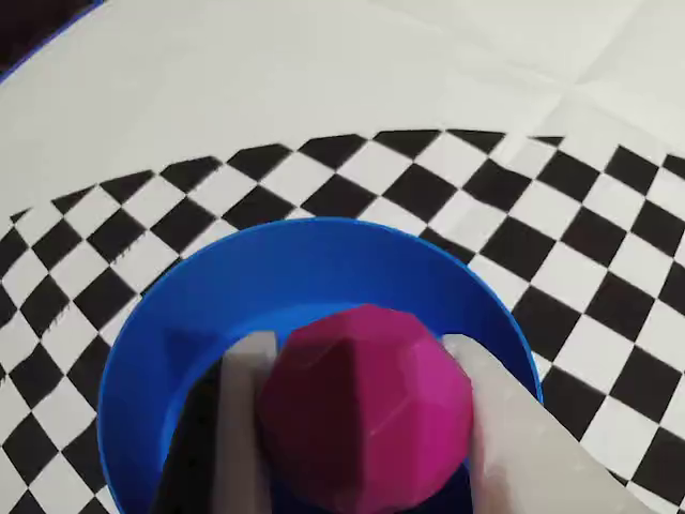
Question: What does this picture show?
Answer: A gripper holds a faceted magenta-pink ball over a blue bowl on a black-and-white checkered surface.

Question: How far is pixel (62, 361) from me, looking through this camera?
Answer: 0.173 meters

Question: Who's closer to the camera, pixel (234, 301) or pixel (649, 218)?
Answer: Pixel (234, 301)

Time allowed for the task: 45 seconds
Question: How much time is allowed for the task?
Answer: The task is allowed 45 seconds.

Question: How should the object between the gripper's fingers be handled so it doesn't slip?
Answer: Grip it evenly from both sides with gentle, steady pressure.

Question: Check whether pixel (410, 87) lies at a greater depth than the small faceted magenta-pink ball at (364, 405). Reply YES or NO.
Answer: YES

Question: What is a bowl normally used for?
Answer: Holding food or small items

